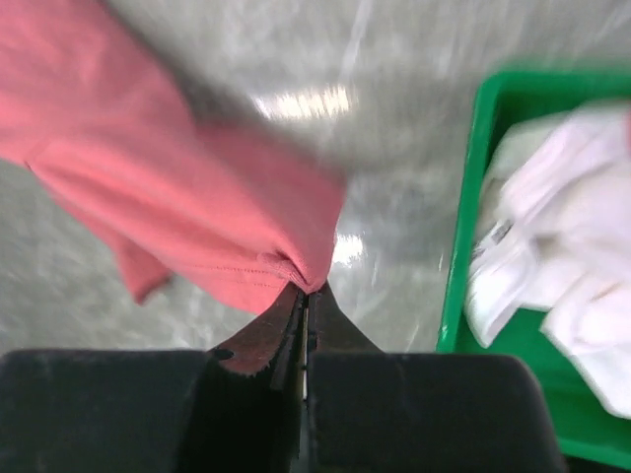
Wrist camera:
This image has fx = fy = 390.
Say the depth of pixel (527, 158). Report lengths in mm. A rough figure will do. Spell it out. two hundred forty-one millimetres
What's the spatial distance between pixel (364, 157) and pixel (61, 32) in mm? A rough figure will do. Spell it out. two hundred eighty-two millimetres
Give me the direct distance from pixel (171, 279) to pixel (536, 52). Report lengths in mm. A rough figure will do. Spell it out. three hundred seventy-four millimetres
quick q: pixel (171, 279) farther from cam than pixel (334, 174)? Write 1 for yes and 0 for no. 1
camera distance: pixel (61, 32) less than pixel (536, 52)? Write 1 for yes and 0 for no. 0
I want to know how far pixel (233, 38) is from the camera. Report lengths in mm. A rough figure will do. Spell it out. three hundred twenty-two millimetres
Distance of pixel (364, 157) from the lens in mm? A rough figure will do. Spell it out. three hundred fifteen millimetres
